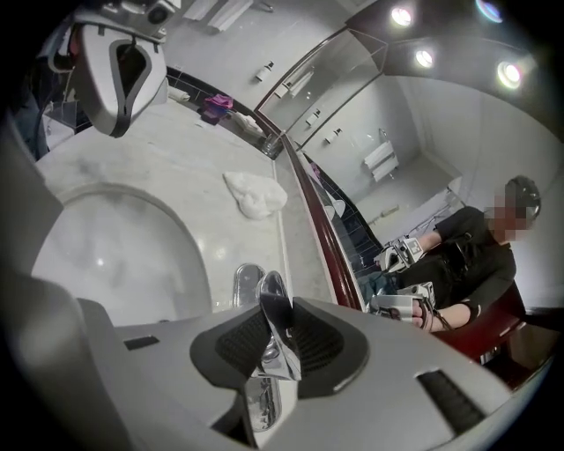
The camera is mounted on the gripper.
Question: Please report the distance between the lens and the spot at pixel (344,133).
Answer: The depth is 1.030 m.

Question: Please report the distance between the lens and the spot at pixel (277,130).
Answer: The depth is 0.759 m.

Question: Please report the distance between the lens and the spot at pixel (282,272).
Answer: The depth is 0.282 m.

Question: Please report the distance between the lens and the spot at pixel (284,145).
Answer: The depth is 0.646 m.

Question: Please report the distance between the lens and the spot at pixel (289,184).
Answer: The depth is 0.440 m.

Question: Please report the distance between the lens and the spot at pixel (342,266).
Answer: The depth is 0.202 m.

